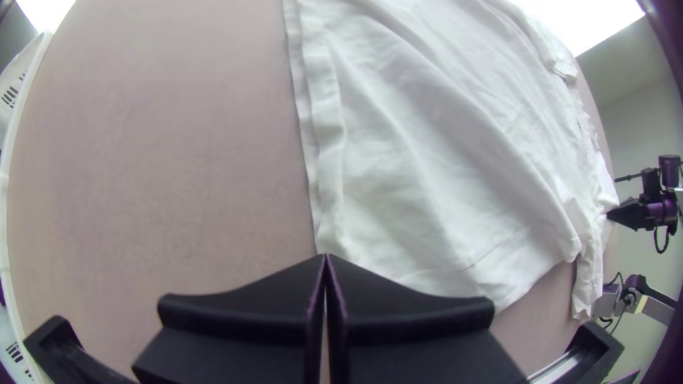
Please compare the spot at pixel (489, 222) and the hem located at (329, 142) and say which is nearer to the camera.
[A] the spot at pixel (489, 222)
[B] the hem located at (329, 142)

B

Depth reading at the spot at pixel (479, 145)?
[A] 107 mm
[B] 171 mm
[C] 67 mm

B

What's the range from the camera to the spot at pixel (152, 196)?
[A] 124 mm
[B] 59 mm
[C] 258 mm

A

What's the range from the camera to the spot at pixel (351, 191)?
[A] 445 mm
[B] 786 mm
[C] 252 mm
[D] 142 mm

D

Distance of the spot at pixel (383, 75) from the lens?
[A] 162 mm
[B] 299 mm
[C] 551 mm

A

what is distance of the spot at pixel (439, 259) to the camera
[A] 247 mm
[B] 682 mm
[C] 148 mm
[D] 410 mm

C

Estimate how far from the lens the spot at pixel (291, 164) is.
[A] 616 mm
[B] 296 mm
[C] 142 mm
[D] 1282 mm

C

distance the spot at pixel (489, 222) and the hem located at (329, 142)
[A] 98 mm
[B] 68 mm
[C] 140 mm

C

